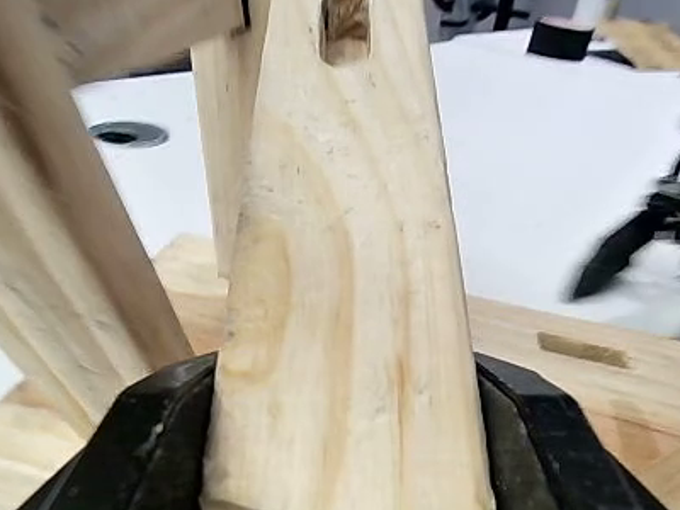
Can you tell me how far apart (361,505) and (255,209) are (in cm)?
5.6

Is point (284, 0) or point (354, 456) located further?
point (284, 0)

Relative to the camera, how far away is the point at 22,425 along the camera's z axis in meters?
0.17

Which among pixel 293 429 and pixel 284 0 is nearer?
pixel 293 429

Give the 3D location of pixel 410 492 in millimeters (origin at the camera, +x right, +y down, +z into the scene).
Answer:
(10, 32, 66)

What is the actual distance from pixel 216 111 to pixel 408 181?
115 mm

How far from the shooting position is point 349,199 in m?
0.10

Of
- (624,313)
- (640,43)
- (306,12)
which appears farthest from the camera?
(640,43)

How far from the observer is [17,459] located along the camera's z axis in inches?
6.09

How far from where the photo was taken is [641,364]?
210 millimetres

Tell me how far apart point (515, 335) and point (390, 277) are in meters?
0.15

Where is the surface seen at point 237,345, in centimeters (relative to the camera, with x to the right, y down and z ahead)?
(-1.6, 1.5, 8.2)

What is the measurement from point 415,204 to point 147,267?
2.23 inches

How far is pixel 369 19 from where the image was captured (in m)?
0.12

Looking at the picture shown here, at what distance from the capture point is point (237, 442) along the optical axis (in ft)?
0.23

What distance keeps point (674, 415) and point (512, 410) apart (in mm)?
164

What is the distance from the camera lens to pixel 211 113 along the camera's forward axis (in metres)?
0.20

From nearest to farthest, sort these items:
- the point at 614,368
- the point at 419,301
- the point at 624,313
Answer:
the point at 419,301, the point at 614,368, the point at 624,313

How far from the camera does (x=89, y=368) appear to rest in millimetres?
108

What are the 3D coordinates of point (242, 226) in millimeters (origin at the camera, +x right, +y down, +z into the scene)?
(-18, -5, 95)

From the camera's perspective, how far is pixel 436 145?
105 millimetres

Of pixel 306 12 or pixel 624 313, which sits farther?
pixel 624 313
